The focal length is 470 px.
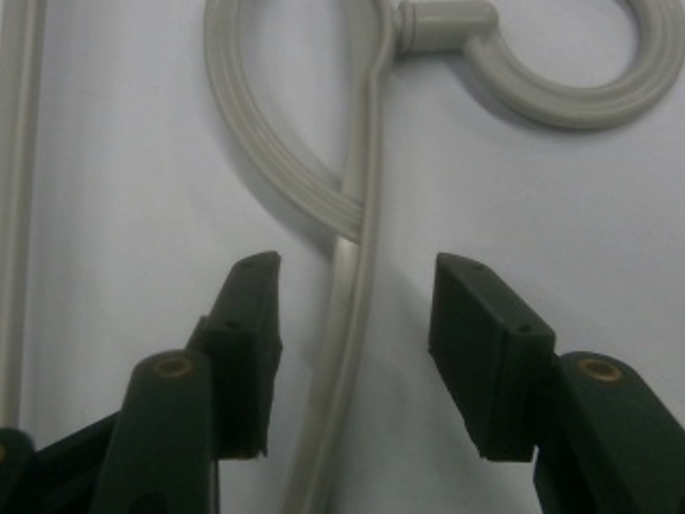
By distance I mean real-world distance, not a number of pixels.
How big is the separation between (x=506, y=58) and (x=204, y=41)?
84mm

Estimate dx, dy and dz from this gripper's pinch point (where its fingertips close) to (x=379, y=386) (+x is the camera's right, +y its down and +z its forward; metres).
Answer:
(0.007, 0.023, 0.001)

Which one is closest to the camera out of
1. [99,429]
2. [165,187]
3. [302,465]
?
[99,429]

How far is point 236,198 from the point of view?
0.126 meters

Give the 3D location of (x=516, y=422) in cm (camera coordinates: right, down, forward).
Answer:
(2.7, 2.6, 7.4)

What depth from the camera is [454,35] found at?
0.413ft

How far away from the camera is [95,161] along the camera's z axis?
0.129m

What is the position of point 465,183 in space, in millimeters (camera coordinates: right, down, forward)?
(33, -20, 126)

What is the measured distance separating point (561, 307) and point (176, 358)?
0.094 metres

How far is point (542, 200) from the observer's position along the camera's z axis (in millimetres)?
125

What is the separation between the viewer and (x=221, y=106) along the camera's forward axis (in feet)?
0.409

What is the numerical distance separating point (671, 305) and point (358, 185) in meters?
0.082

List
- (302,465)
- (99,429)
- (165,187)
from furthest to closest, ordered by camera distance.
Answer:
1. (165,187)
2. (302,465)
3. (99,429)

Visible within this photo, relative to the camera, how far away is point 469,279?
0.086 metres

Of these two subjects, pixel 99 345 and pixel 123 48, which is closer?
pixel 99 345

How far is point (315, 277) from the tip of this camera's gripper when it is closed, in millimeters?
12

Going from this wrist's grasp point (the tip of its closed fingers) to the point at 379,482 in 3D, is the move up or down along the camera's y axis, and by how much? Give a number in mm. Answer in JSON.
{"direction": "down", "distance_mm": 44}

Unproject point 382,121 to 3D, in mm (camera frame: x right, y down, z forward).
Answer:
(10, -36, 123)

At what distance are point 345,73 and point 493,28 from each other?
0.041m

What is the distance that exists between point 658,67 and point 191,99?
129 mm

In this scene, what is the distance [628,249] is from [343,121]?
8.1 cm

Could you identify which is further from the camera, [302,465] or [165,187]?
[165,187]

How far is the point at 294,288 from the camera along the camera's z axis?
120 mm

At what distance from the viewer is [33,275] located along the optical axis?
0.121 m

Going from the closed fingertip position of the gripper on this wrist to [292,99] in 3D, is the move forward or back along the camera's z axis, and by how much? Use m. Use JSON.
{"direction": "forward", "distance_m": 0.020}

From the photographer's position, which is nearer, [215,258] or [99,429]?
[99,429]

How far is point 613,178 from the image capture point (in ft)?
0.414
